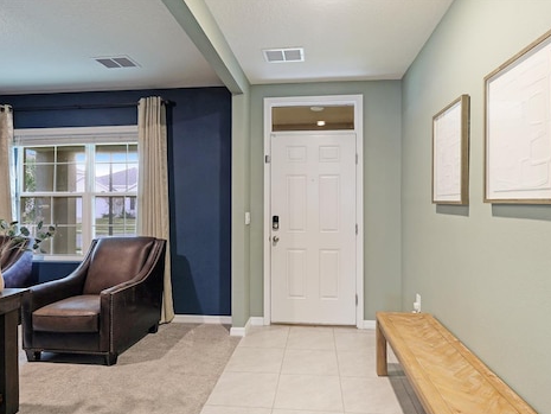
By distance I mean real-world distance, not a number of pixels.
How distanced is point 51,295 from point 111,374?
907 millimetres

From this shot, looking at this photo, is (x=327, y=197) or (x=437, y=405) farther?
(x=327, y=197)

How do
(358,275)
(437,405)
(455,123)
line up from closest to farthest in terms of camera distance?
(437,405) → (455,123) → (358,275)

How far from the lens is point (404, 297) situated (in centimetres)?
336

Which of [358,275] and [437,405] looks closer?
[437,405]

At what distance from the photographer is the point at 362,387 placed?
7.85 ft

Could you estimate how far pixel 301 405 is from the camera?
218 cm

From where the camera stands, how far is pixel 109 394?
7.73 ft

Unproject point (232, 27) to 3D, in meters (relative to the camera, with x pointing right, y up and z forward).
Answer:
(-0.30, 1.27, 2.52)

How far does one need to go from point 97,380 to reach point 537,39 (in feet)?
10.4

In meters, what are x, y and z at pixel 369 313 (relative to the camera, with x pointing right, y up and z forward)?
(0.95, -1.08, 3.58)

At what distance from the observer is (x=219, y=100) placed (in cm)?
387

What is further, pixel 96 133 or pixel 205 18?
pixel 96 133

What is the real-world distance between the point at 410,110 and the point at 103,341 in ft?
10.5

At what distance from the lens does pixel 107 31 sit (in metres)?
2.75

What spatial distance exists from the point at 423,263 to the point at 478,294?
981mm

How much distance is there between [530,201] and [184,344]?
288 centimetres

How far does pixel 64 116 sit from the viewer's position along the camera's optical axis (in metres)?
4.11

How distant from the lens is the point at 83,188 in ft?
13.7

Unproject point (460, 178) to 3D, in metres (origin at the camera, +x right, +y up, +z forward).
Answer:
(1.05, 0.16, 1.99)

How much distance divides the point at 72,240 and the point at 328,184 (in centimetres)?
303

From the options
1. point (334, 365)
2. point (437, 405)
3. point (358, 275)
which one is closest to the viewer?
point (437, 405)

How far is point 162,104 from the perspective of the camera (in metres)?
3.86
